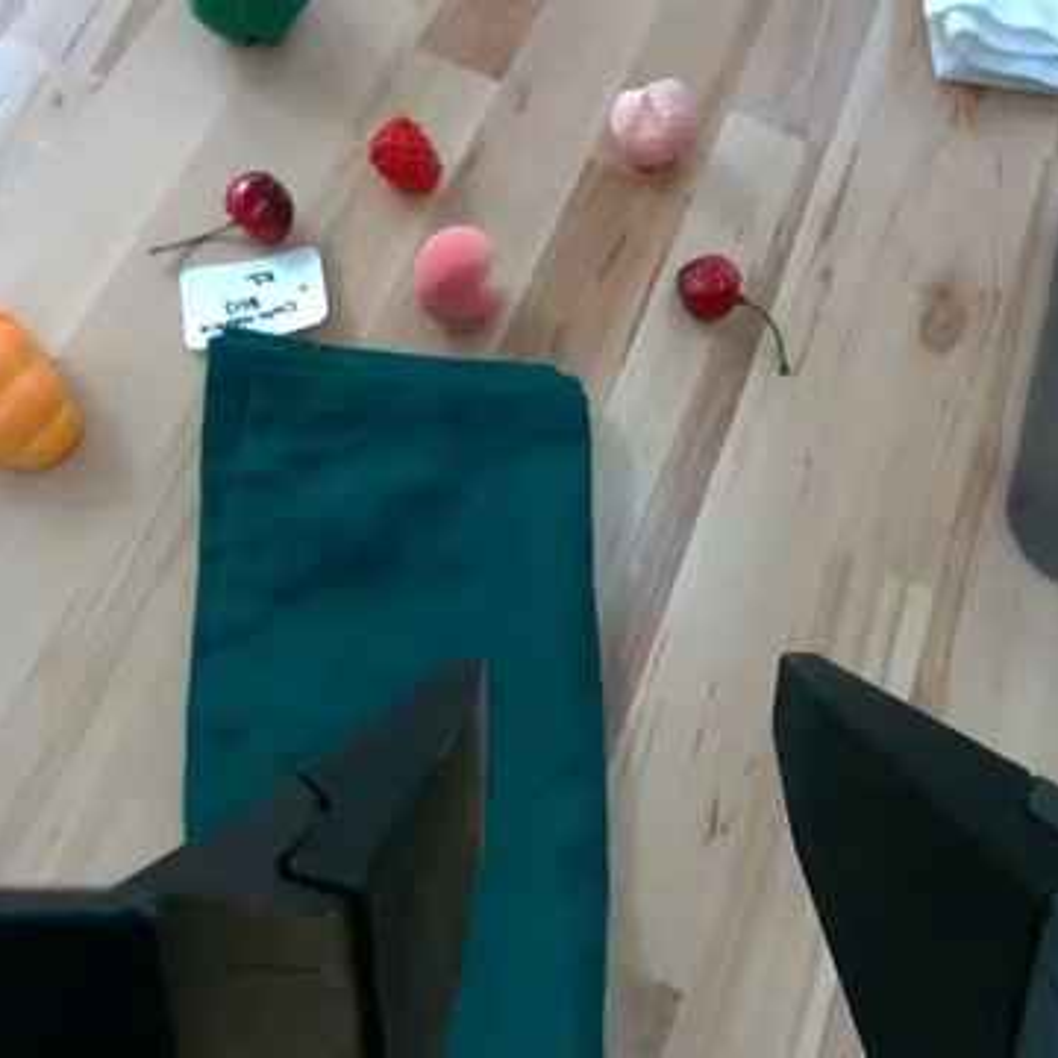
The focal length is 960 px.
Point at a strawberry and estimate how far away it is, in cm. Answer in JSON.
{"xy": [401, 151], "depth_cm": 34.6}
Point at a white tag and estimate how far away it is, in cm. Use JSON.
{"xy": [257, 295], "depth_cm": 33.6}
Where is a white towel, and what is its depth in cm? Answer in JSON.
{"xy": [1041, 45], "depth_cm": 40.7}
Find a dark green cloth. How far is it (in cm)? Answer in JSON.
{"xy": [395, 553], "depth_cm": 30.4}
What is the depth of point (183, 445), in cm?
31.7
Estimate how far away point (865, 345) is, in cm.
36.5
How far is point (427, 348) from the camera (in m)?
0.339
